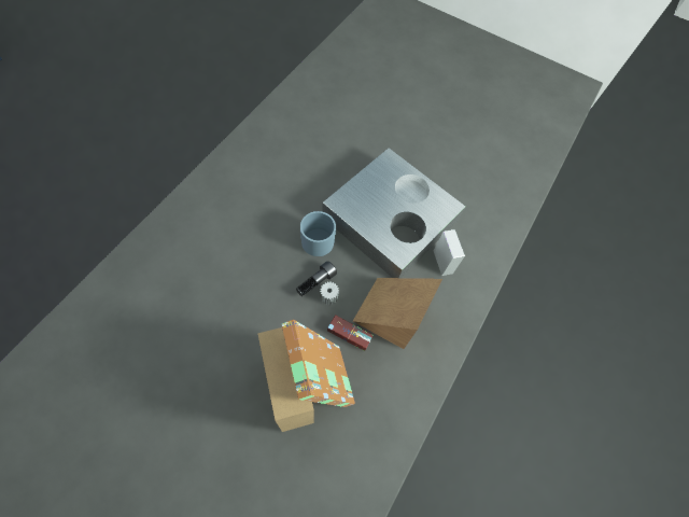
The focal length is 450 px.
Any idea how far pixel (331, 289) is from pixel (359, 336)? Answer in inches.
3.1
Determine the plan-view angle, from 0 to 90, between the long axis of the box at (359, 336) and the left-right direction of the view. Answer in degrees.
28
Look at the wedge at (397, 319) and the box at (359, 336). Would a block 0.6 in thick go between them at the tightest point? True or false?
False.
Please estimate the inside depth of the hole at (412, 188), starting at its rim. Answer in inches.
0.6
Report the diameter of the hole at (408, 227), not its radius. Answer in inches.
2.1
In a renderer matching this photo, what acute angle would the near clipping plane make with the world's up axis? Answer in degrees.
63
